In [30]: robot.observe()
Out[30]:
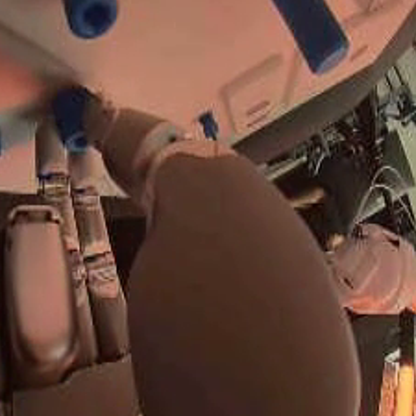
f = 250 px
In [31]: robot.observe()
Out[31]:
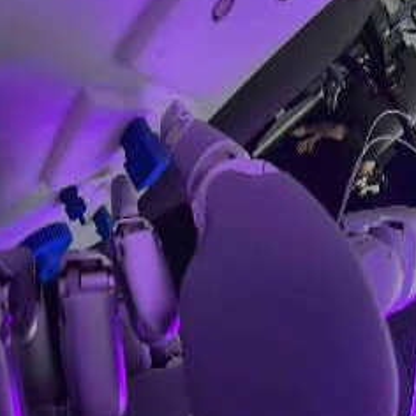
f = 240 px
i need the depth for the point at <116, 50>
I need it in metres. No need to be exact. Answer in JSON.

{"value_m": 0.08}

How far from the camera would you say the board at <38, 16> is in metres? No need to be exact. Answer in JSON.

{"value_m": 0.05}

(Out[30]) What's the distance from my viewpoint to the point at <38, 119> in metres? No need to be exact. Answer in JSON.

{"value_m": 0.10}

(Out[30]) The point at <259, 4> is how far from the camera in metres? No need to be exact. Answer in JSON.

{"value_m": 0.10}

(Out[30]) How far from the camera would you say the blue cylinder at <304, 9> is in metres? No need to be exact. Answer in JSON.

{"value_m": 0.07}

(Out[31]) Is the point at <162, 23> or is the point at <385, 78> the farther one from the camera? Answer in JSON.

{"value": "point at <385, 78>"}

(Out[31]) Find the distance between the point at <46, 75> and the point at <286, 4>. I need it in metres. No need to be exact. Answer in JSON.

{"value_m": 0.14}

